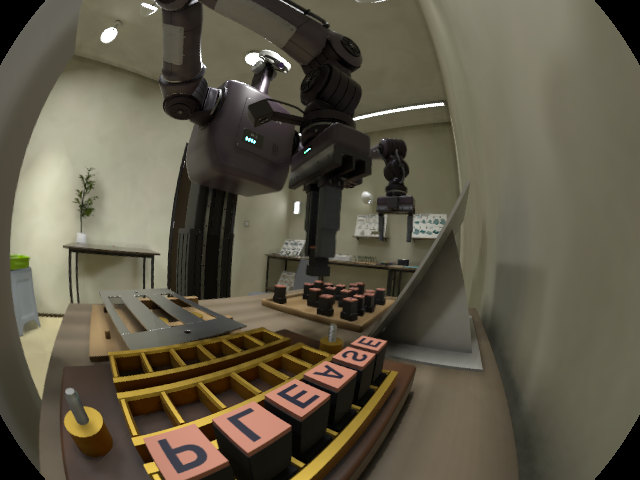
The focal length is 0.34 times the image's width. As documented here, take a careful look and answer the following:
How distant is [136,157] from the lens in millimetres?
1649

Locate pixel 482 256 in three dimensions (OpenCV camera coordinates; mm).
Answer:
(418, 42, 457)

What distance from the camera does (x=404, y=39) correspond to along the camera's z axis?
1229 millimetres

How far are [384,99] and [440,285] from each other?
105.81 inches

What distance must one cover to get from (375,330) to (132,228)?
2.51 meters

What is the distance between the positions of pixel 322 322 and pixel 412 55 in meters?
2.29

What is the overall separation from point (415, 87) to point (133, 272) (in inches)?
142.49

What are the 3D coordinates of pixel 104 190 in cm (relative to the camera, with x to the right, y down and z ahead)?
(-214.7, -49.3, 139.5)

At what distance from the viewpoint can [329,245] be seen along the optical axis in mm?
226

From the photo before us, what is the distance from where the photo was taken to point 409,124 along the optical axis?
2.61 m

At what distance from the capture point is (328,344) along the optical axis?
5.91 inches

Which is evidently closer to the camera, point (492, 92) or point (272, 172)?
point (492, 92)

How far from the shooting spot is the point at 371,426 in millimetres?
74

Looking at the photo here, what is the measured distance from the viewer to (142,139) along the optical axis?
1.67 m

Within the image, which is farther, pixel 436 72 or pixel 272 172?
pixel 436 72

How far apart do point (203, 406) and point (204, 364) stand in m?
0.03

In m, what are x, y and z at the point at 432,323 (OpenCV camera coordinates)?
(0.123, 0.092, 0.208)

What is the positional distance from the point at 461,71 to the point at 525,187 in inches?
19.82

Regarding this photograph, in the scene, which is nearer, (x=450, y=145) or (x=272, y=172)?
(x=272, y=172)

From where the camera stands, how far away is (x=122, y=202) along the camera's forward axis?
1583 mm

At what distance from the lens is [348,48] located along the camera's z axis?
221 millimetres

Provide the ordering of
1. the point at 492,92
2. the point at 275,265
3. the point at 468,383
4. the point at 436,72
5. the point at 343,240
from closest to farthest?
the point at 468,383 < the point at 492,92 < the point at 436,72 < the point at 343,240 < the point at 275,265

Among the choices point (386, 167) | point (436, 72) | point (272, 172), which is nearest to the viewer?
point (272, 172)
